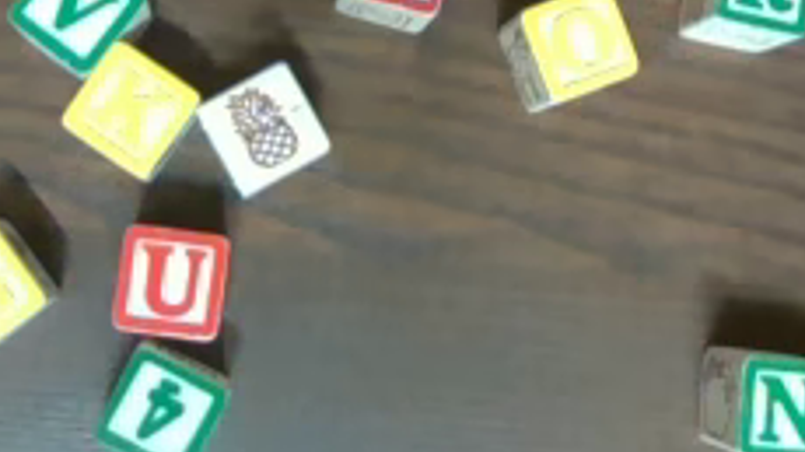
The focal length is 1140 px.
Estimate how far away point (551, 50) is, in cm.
34.4
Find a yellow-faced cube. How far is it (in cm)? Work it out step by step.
Location: (134, 106)
Opposite edges: (90, 81), (176, 141)
Apparent size = sqrt((176 - 90)**2 + (141 - 81)**2) = 105 px
Physical size ~ 3.0 cm
Distance from the camera = focal length * physical size / apparent size = 1140 * 3.0 / 105 = 32.6 cm
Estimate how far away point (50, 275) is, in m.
0.355
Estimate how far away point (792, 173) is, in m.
0.377
